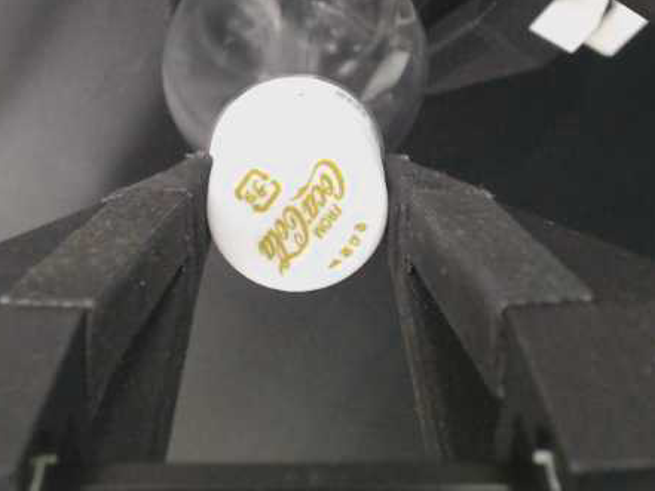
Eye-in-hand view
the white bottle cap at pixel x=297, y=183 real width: 3 centimeters
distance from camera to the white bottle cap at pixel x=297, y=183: 15 centimeters
